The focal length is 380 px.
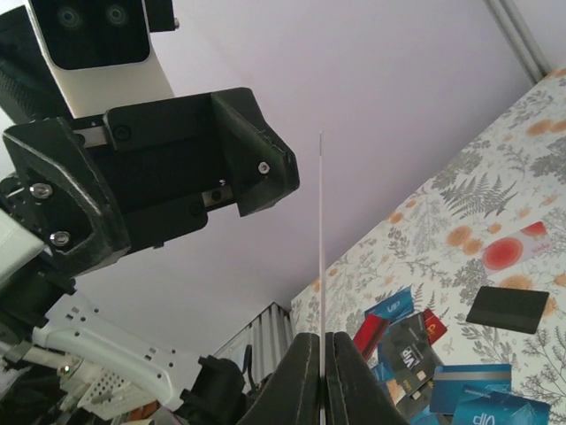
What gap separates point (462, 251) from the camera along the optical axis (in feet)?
1.72

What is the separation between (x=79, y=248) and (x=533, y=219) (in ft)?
1.69

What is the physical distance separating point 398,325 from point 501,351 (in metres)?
0.15

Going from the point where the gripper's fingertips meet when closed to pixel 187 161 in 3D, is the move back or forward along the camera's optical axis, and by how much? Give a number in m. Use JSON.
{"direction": "forward", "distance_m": 0.109}

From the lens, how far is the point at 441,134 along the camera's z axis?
745 mm

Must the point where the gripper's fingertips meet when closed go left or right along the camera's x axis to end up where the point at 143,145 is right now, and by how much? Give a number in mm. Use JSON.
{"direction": "left", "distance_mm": 77}

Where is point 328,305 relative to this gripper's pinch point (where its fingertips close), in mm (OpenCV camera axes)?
(73, 134, 593)

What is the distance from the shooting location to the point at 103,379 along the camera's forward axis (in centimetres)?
99.9

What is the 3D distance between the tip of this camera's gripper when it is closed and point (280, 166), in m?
0.07

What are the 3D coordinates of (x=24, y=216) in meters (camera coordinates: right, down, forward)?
(-0.206, 0.003, 0.323)

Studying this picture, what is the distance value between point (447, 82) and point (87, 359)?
0.74 metres

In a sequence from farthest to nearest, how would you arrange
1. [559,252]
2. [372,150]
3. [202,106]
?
[372,150], [559,252], [202,106]

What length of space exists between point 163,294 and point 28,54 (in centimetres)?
65.5

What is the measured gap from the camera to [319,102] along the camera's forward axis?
2.331ft

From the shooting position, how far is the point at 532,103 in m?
0.65

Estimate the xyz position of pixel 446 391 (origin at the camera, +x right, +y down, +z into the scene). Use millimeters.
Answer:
(177, 194, 391)

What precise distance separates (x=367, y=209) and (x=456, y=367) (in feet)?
1.40

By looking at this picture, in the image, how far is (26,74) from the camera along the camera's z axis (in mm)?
232

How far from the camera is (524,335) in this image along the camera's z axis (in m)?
0.37

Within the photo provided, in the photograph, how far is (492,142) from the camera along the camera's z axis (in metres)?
0.66

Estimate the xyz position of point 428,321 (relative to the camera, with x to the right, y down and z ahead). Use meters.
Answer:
(0.192, 0.144, 0.481)

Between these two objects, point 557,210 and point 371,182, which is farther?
point 371,182

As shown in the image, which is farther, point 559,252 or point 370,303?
point 370,303

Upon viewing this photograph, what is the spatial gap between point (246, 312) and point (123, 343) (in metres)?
0.39

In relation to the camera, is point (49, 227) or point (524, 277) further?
point (524, 277)

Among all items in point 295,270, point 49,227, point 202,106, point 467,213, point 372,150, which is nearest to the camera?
point 49,227

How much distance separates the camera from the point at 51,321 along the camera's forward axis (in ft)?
1.53
